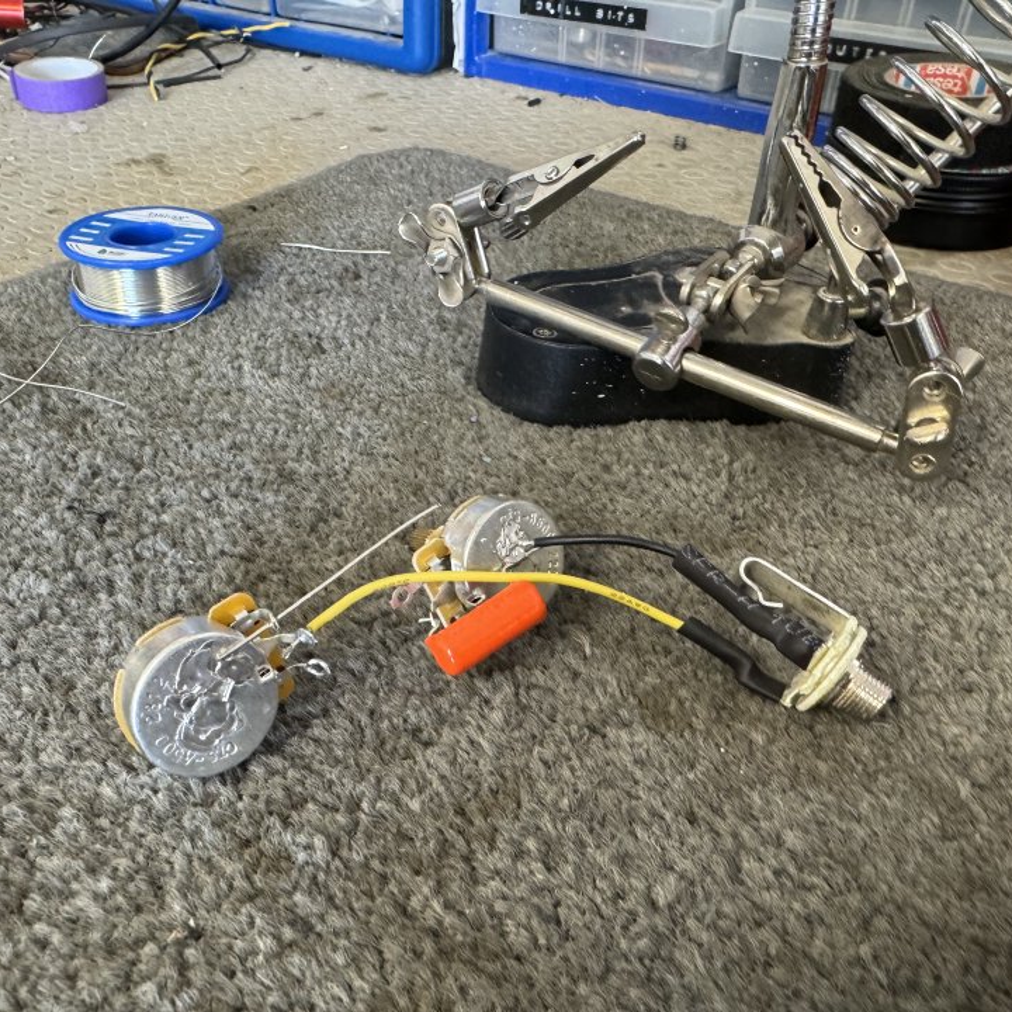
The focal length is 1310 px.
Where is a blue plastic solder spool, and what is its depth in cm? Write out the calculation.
Position in the image: (145, 255)
Endpoints: (58, 246), (217, 260)
Span in pixels = √((217 - 58)² + (260 - 246)²) = 160 px
True span ≈ 5.5 cm
Distance from the camera = focal length × true span / span in pixels = 1310 × 5.5 / 160 = 45.0 cm
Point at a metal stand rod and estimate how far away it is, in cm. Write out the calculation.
Position in the image: (695, 368)
Endpoints: (478, 284), (897, 444)
Span in pixels = √((897 - 478)² + (444 - 284)²) = 449 px
True span ≈ 11.9 cm
Distance from the camera = focal length × true span / span in pixels = 1310 × 11.9 / 449 = 34.7 cm
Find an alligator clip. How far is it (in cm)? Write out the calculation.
Position in the image: (835, 217)
Endpoints: (796, 132), (867, 302)
Span in pixels = √((867 - 796)² + (302 - 132)²) = 184 px
True span ≈ 4.8 cm
Distance from the camera = focal length × true span / span in pixels = 1310 × 4.8 / 184 = 34.2 cm
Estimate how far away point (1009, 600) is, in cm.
35.3
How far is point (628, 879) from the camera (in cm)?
28.4
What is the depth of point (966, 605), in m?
0.35
